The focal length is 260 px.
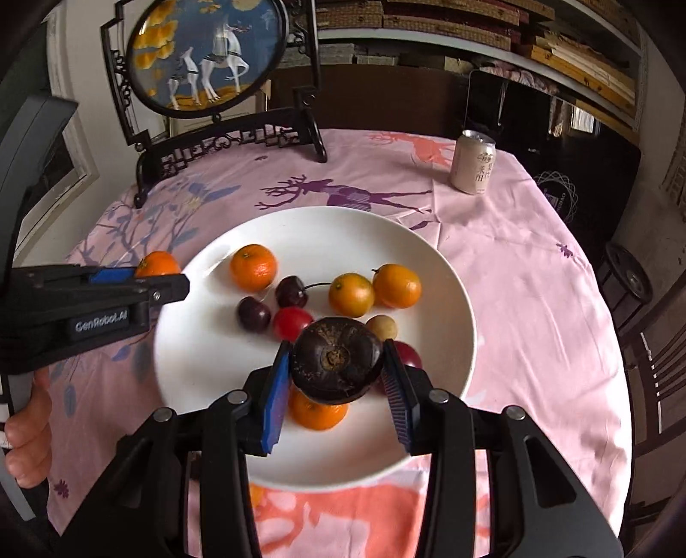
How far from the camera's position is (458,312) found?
0.190 meters

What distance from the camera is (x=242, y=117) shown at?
0.400 meters

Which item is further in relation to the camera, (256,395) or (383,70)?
(383,70)

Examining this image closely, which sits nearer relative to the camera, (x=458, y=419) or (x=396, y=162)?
(x=458, y=419)

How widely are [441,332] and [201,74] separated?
21.00 inches

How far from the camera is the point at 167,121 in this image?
3.495 feet

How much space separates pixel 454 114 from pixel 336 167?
76.6 cm

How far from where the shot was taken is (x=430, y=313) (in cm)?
20.7

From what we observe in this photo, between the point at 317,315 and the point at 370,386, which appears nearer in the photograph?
the point at 370,386

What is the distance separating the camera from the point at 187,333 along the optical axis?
19.6cm

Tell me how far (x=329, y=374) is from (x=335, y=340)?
0.052 ft

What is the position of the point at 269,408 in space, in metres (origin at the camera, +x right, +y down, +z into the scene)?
(-0.022, 0.040, 0.074)

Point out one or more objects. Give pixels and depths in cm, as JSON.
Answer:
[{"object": "dark round fruit", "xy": [337, 358], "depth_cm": 10.9}]

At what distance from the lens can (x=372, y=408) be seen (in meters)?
0.168

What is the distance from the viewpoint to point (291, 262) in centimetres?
25.6

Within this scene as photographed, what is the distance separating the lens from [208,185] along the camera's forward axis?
0.394 m

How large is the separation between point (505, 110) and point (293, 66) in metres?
2.404

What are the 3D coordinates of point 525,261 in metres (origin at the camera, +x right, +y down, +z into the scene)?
(0.217, -0.022, 0.253)
